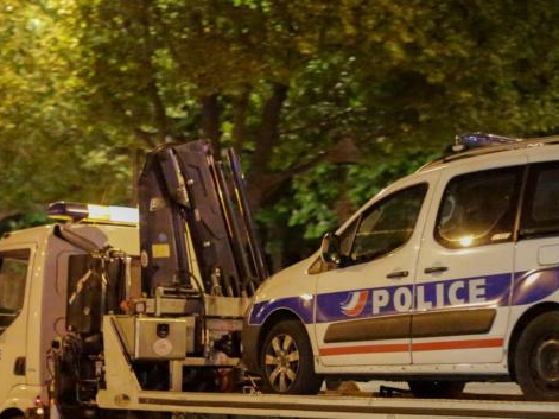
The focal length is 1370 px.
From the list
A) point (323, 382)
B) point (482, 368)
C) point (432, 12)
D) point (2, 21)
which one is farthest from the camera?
point (2, 21)

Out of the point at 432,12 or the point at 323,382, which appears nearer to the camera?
the point at 323,382

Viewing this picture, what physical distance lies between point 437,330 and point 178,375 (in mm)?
3003

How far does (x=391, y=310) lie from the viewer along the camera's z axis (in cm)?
969

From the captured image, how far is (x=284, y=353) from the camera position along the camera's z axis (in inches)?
420

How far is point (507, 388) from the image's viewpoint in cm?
1345

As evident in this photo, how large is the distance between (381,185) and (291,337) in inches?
616

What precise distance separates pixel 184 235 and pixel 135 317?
89cm

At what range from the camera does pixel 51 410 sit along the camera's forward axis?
12088mm

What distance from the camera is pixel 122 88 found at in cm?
2159

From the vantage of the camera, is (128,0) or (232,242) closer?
(232,242)

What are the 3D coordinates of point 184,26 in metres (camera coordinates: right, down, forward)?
(-1.41, -2.72, 20.67)

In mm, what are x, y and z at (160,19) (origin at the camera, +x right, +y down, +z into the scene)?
(-1771, -2845, 20843)

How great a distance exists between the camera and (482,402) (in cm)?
817

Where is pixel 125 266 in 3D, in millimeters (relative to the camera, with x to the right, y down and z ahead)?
(-1367, 508, 12319)

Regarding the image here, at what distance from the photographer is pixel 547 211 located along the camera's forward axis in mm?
8809

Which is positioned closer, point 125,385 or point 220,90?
point 125,385

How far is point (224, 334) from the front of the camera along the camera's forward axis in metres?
11.8

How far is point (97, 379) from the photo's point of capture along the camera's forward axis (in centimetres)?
1219

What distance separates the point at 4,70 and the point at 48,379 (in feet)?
51.3

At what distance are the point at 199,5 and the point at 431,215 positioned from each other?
1160cm

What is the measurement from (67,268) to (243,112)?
9.42 metres

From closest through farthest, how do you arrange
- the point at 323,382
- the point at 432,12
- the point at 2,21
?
the point at 323,382 → the point at 432,12 → the point at 2,21
